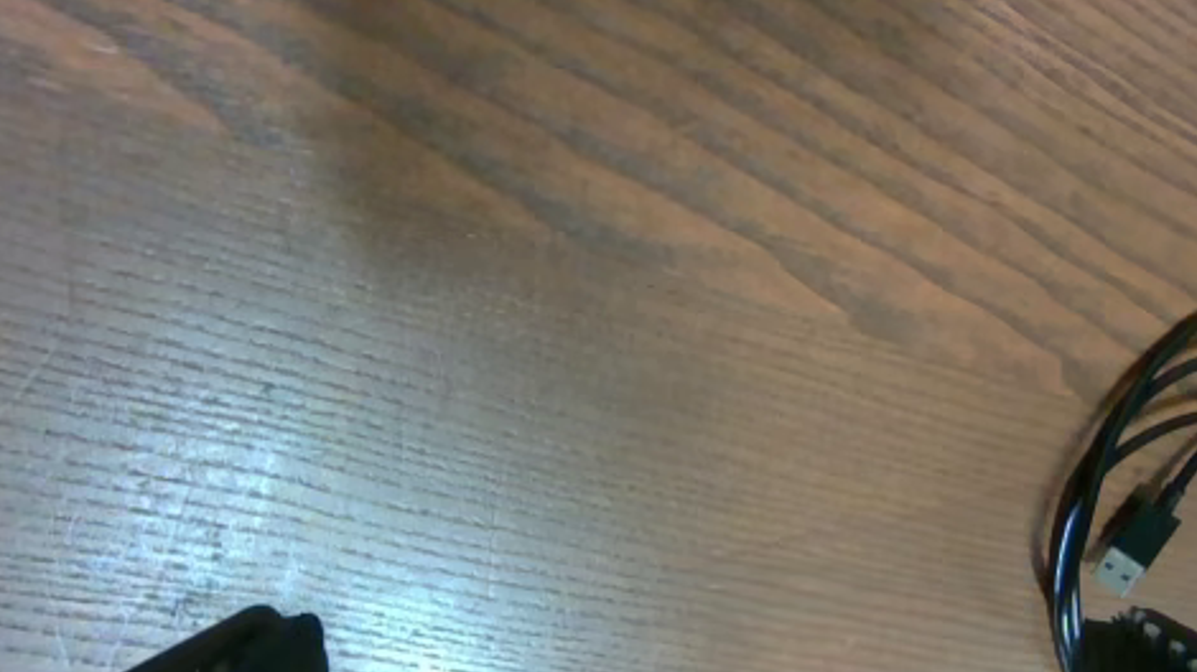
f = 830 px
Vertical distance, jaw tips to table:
5.0 in
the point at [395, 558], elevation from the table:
0.0 in
